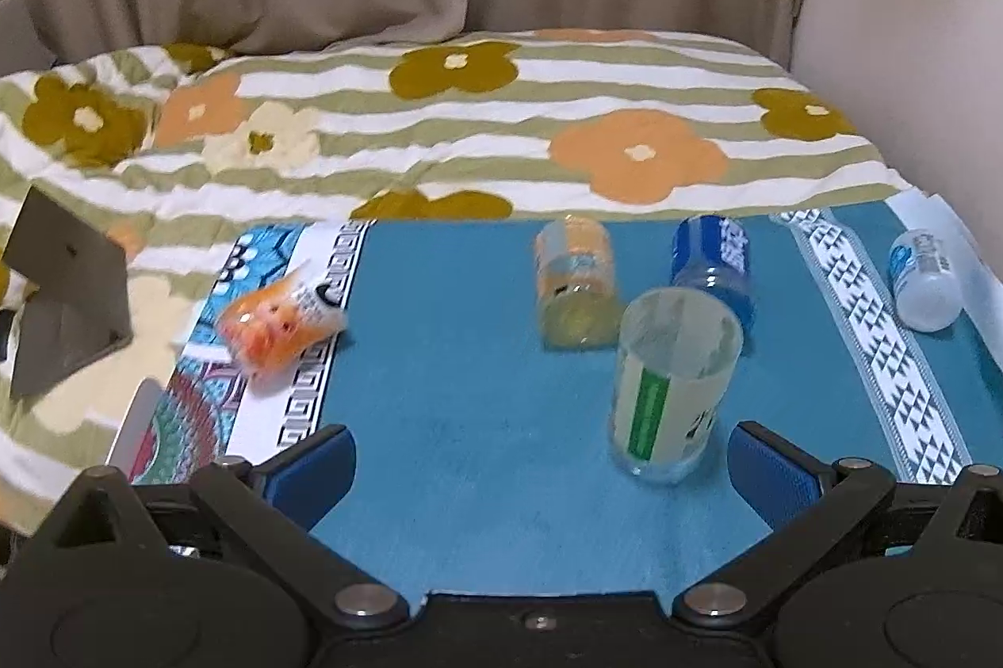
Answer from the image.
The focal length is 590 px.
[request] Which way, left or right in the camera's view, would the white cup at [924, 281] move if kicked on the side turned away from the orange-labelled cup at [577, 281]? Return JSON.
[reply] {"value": "left"}
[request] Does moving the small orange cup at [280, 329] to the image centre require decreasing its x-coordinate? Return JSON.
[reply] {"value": "no"}
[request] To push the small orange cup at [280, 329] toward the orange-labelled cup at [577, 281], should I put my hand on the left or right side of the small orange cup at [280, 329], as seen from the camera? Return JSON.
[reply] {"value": "left"}
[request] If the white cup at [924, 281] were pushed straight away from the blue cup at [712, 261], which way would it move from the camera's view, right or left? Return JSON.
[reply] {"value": "right"}
